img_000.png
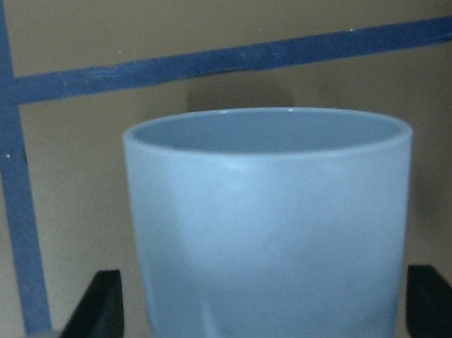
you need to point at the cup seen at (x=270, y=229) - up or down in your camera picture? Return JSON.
{"value": "up"}
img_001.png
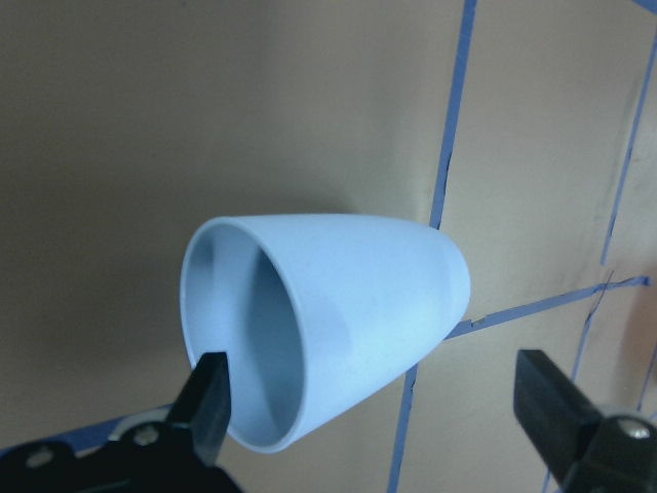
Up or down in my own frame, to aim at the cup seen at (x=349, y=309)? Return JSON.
{"value": "up"}
